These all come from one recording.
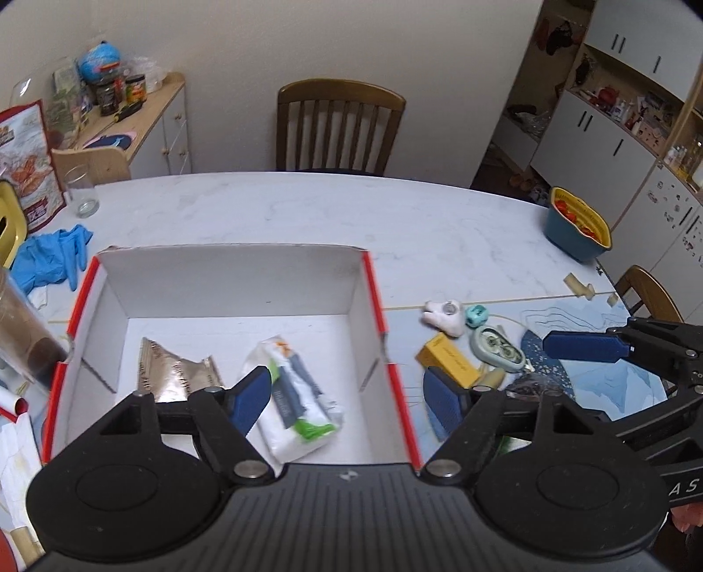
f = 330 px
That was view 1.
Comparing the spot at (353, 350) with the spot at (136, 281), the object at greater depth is the spot at (353, 350).
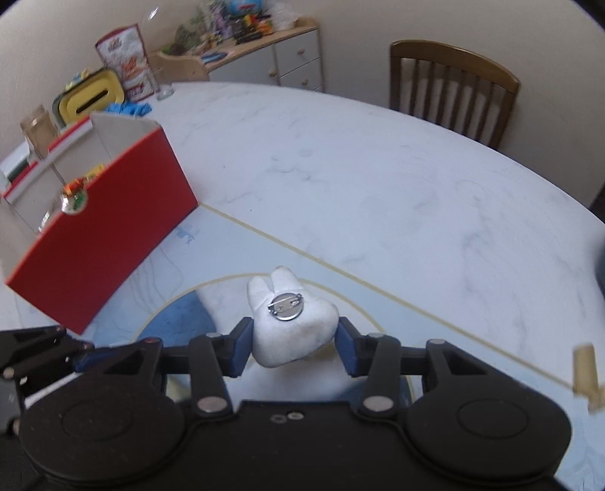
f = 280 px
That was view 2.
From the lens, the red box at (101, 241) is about 219 mm away.
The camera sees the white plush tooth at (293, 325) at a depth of 131 mm.
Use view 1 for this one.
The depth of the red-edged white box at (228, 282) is 323 mm.
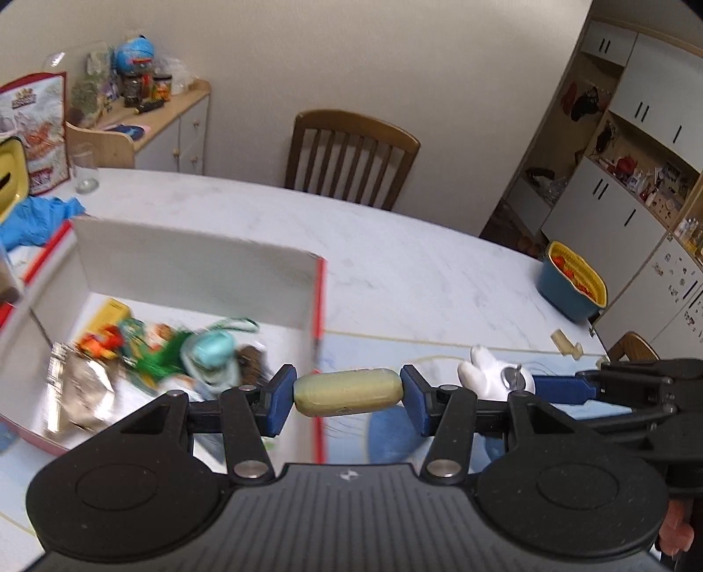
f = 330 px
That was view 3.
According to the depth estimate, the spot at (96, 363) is 224 mm from the camera.
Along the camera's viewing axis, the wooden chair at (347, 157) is 1149 mm out.
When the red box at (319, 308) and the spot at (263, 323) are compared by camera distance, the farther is the spot at (263, 323).
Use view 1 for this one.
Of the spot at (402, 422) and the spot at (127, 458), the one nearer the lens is the spot at (127, 458).
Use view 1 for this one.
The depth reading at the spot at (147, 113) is 643 mm.
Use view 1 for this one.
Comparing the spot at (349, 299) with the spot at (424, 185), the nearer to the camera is the spot at (349, 299).
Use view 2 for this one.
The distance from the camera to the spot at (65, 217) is 177 mm.
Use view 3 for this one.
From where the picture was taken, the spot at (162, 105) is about 709 mm away.
